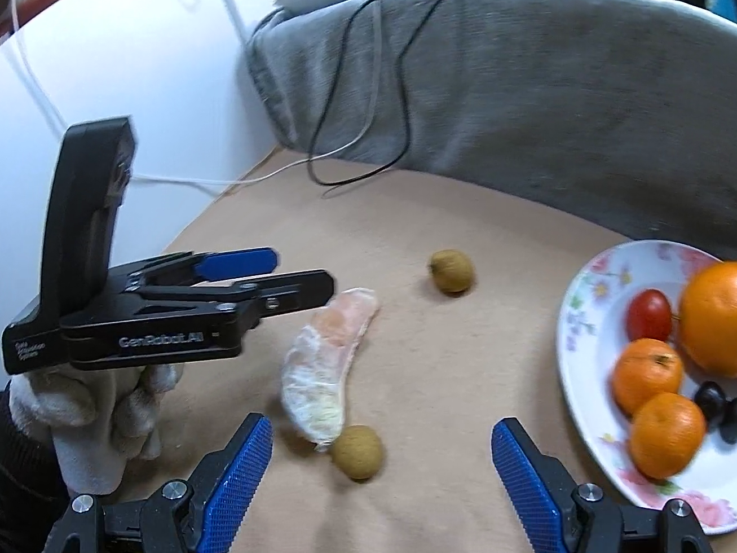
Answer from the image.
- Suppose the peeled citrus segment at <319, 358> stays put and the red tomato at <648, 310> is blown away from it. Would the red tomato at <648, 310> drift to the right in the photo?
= yes
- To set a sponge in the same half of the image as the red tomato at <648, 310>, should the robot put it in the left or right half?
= right
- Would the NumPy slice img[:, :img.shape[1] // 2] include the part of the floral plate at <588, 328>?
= no
